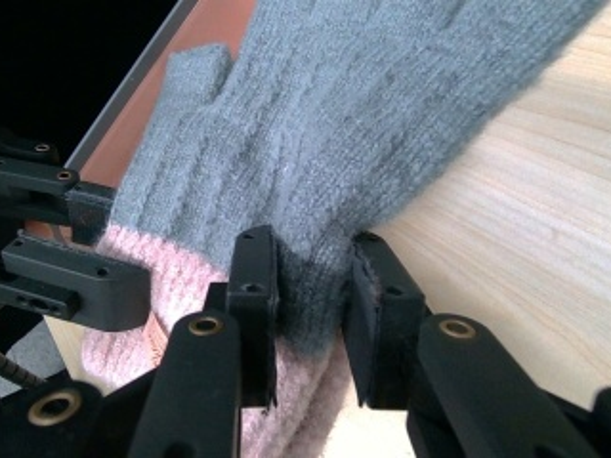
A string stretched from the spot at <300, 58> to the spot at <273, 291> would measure 7.3 cm.
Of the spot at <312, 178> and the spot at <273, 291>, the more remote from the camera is the spot at <312, 178>.
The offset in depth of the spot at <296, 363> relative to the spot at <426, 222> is -16.8 cm.
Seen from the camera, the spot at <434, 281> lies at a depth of 24.8 cm.
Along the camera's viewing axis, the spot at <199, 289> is 11.8 cm out.
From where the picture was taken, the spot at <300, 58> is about 11.8 cm away.
